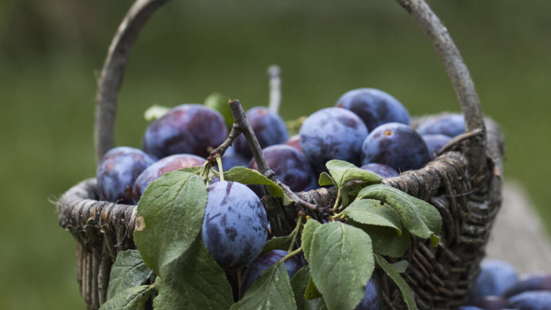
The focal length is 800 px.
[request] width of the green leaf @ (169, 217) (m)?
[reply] 0.04 metres
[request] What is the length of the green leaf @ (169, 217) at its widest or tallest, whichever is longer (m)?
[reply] 0.06 metres
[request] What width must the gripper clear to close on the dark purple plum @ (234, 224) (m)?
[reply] 0.04 metres
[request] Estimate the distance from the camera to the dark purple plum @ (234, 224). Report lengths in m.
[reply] 0.44 metres
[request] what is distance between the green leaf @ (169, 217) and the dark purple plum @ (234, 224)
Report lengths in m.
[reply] 0.04 metres
